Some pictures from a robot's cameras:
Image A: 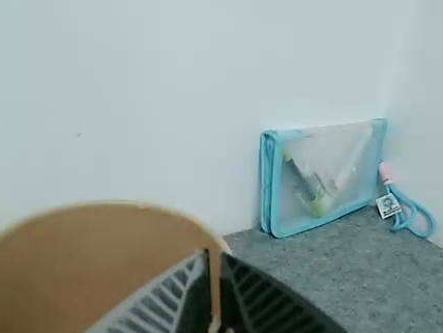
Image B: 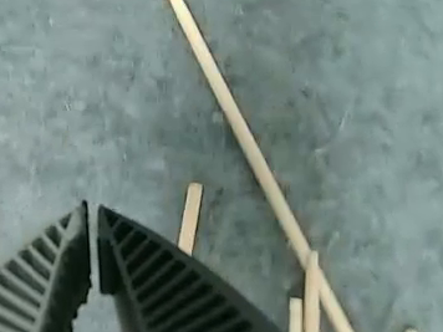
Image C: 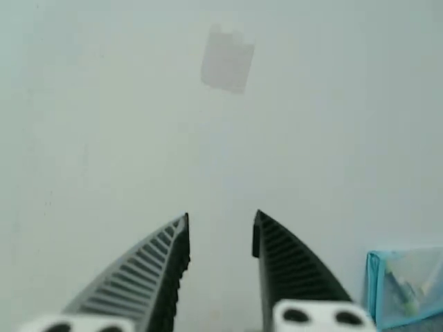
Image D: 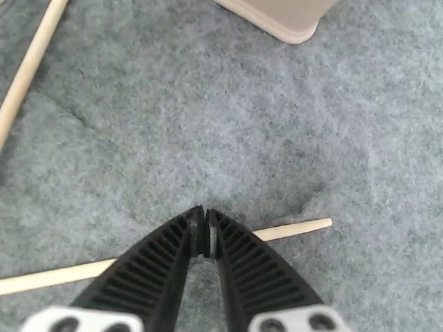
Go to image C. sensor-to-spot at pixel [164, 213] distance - 32 cm
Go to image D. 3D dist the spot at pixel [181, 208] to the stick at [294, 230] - 6 cm
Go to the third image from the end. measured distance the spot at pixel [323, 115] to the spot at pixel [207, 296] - 15 cm
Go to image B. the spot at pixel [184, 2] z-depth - 22 cm
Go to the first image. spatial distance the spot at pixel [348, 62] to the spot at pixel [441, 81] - 11 cm
